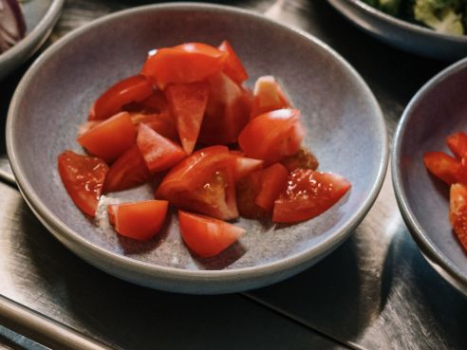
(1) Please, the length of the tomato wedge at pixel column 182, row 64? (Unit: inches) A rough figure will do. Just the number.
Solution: 2
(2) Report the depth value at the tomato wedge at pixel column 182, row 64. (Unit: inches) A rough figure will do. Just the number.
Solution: 24
